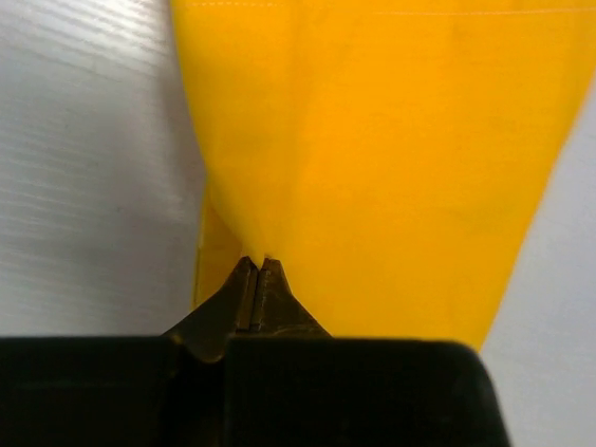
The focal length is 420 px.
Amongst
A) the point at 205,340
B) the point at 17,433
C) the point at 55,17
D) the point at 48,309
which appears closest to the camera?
the point at 17,433

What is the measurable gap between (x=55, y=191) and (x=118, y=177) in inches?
0.92

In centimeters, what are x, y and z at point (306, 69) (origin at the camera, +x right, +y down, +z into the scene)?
(0.3, -6.0, 16.1)

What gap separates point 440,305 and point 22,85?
0.219m

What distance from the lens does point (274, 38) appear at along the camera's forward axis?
6.00 inches

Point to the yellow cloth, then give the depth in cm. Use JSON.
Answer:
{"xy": [390, 123], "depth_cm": 18.3}

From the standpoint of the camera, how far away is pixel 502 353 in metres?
0.267

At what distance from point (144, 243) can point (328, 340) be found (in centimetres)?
14.7

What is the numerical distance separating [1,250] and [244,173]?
0.097 metres

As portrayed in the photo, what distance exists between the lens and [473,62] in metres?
0.186

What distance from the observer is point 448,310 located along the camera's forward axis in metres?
0.237

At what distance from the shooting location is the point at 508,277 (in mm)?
245

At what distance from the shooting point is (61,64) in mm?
138

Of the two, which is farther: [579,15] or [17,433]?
[579,15]

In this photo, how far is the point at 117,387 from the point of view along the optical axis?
31 millimetres

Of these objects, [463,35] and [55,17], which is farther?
[463,35]

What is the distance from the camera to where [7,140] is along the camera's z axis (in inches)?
5.47

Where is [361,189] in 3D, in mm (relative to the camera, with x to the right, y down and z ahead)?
(29, -15, 190)
